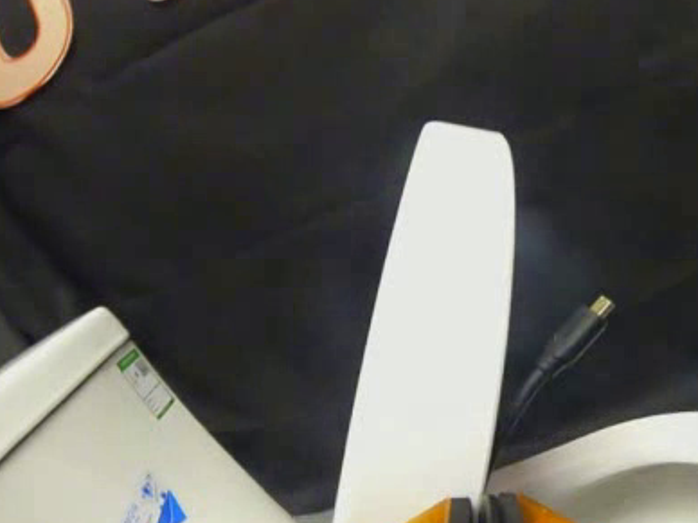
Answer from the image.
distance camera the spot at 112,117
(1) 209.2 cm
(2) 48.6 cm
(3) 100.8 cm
(3)
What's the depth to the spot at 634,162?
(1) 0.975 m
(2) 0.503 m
(1)
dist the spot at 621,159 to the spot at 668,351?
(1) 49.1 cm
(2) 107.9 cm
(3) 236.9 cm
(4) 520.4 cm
(1)
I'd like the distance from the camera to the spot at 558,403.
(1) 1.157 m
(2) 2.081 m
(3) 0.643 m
(1)
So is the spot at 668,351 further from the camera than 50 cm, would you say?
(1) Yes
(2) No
(1)
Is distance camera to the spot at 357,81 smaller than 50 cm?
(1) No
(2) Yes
(1)
